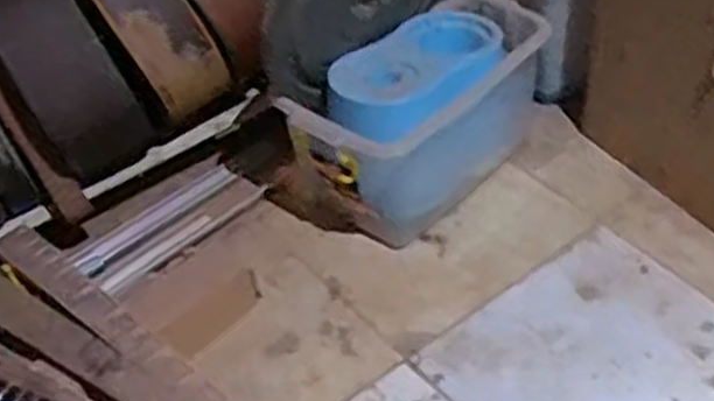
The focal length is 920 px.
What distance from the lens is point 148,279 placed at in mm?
1394

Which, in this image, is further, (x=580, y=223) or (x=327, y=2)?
(x=580, y=223)

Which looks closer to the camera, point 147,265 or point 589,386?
point 589,386

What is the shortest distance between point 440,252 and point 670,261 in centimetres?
35.1

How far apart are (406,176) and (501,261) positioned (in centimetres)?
19.6

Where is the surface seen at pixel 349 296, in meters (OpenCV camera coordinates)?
(-0.011, 0.147, 1.411)

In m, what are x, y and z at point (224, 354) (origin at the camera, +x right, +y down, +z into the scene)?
(-0.186, 0.219, 1.318)

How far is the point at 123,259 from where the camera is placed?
4.762ft

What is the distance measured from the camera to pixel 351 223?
1.473m

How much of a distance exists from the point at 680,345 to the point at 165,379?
701 millimetres

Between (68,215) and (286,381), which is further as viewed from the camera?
(68,215)

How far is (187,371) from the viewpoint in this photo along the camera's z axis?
1242 mm

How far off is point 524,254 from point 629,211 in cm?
20.8

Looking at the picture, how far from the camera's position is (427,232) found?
1.450 meters

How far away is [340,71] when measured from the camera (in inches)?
55.80

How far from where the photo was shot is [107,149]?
1.505 meters

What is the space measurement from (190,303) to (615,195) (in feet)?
2.306

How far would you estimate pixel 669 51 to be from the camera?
1.362 m

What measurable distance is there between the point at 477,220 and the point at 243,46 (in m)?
0.499

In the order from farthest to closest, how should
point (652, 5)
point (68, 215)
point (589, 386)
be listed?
point (68, 215) > point (652, 5) > point (589, 386)

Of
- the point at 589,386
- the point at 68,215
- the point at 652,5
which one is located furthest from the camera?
the point at 68,215

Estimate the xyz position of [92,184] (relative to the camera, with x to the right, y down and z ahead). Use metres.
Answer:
(-0.423, -0.025, 1.517)

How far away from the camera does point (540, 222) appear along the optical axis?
145.3 cm
